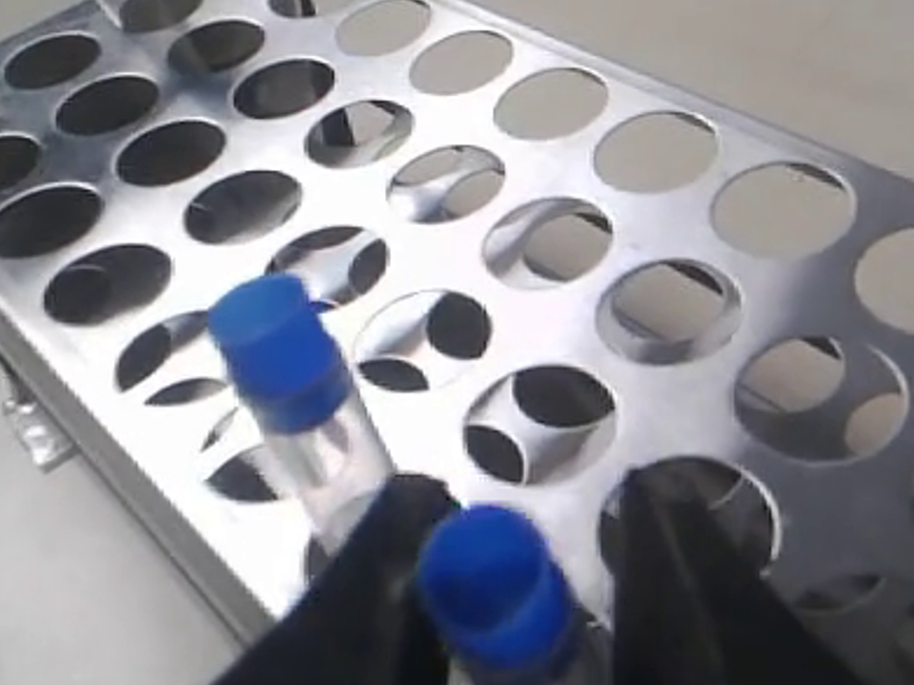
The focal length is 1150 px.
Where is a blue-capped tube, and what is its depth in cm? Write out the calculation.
Position in the image: (288, 370)
Endpoints: (263, 430), (354, 387)
Apparent size = sqrt((354 - 263)^2 + (430 - 387)^2) = 101 px
True size ≈ 1.1 cm
Distance from the camera = focal length * true size / apparent size = 1150 * 1.1 / 101 = 12.5 cm
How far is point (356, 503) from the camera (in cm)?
13.8
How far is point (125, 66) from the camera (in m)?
0.246
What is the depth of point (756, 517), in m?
0.141
